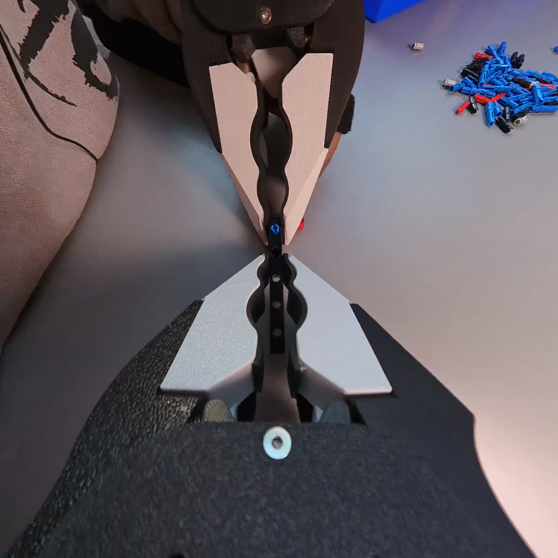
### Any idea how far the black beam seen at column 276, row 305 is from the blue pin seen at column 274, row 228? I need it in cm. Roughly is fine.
5 centimetres

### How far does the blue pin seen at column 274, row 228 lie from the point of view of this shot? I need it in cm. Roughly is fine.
15 centimetres

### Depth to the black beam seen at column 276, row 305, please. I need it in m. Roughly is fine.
0.14 metres

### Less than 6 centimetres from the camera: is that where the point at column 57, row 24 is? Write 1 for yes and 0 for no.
0

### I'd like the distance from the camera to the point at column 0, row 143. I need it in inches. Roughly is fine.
5 inches

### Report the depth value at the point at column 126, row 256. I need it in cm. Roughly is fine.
17 centimetres

